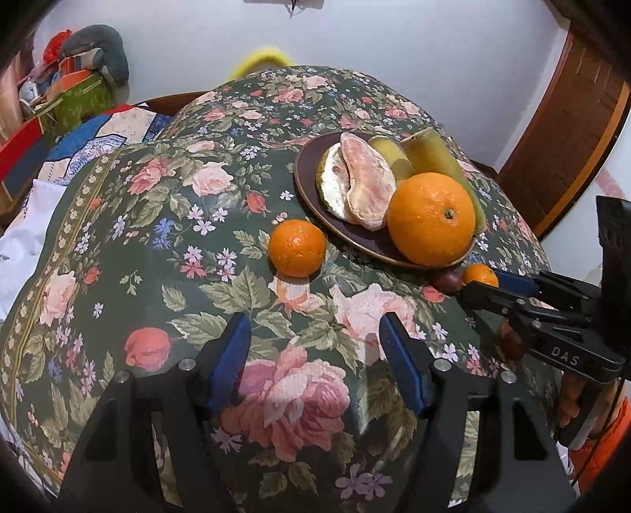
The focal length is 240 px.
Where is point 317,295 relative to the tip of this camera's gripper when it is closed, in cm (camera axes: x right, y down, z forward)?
(0.1, -0.9, 2.2)

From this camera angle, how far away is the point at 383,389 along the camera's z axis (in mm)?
115

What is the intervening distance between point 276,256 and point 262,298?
1.04 inches

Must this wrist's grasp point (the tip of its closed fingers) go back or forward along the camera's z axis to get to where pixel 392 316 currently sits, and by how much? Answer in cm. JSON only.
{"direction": "back", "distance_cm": 2.2}

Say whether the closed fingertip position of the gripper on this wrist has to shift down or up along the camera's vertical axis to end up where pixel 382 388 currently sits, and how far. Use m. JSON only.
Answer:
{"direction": "down", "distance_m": 0.039}

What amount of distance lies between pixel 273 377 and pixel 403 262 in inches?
4.55

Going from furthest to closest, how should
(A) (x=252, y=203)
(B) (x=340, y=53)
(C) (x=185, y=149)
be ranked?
(B) (x=340, y=53), (C) (x=185, y=149), (A) (x=252, y=203)

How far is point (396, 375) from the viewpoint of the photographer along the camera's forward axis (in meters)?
0.087

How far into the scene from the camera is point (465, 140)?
157.3cm

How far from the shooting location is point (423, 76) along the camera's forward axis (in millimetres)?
1138

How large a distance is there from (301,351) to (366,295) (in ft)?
0.197

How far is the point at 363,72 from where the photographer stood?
1128 mm

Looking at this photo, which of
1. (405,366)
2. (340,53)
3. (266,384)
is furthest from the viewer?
(340,53)

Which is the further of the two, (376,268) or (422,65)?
(422,65)

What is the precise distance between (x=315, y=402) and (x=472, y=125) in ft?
7.036

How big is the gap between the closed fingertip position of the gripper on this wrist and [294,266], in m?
0.034

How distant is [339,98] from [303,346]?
1.670 feet

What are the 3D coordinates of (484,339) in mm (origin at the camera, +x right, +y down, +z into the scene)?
(129, 65, 146)

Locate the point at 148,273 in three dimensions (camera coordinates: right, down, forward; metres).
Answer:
(-0.104, 0.012, 0.124)

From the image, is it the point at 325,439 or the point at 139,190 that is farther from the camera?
the point at 139,190

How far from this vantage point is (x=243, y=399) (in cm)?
9.8

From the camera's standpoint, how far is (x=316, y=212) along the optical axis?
178 millimetres

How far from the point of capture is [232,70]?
39.77 inches

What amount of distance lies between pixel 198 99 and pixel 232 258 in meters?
0.525

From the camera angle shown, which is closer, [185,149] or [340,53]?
[185,149]

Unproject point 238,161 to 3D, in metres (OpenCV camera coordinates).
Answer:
(-0.076, -0.090, 0.217)

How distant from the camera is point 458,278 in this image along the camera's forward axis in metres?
0.164
